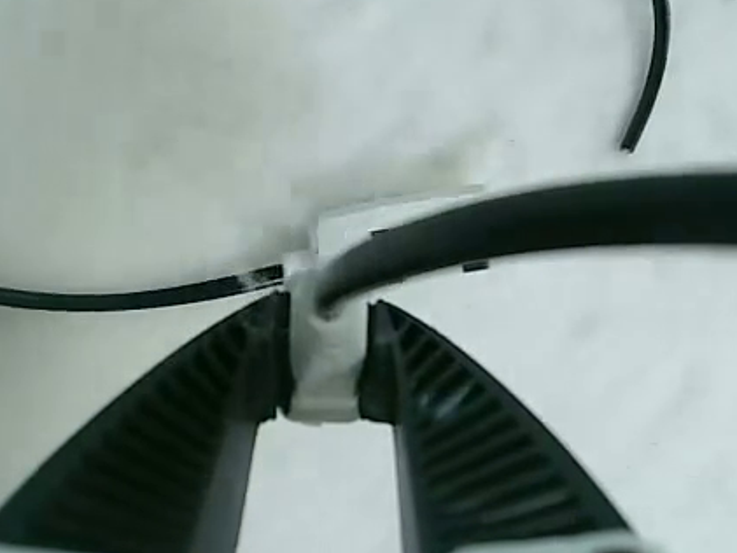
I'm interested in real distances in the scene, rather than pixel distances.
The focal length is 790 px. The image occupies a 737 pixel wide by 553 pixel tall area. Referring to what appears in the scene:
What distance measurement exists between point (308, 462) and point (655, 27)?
160mm

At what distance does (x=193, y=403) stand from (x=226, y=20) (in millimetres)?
140

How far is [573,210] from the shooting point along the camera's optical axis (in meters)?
0.07

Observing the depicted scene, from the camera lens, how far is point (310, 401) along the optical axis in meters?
0.13

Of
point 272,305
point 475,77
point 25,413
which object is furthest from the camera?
point 475,77

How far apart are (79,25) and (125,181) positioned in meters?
0.04

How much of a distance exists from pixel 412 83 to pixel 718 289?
0.11m

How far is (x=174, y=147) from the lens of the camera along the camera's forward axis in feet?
0.69

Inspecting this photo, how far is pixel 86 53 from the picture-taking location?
0.686 ft

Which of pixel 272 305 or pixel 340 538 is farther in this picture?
pixel 340 538

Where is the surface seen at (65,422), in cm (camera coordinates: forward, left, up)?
(20.2, 7.6, -3.7)

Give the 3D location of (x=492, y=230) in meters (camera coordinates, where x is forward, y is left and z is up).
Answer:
(0.076, -0.012, 0.004)

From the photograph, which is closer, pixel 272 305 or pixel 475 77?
pixel 272 305

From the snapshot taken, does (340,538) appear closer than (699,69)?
Yes

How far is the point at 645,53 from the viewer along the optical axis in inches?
9.10

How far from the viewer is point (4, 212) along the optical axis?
203 mm

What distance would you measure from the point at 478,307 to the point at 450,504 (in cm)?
13.2

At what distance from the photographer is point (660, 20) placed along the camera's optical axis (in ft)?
0.75

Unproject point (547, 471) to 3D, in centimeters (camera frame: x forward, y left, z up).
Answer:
(9.5, -2.1, -2.3)

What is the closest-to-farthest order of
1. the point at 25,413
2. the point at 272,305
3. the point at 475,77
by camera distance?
the point at 272,305, the point at 25,413, the point at 475,77

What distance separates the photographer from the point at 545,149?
22.5cm

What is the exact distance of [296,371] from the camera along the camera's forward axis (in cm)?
12.6

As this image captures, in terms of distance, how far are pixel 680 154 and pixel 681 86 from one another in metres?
0.02
